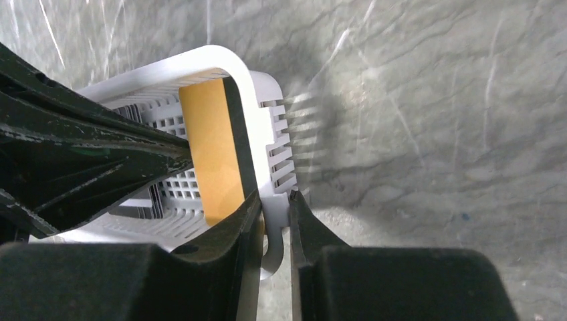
Question: Quick one: fingertip distance to the white slotted basket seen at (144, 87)? No need to be exact.
Answer: Around 3 in

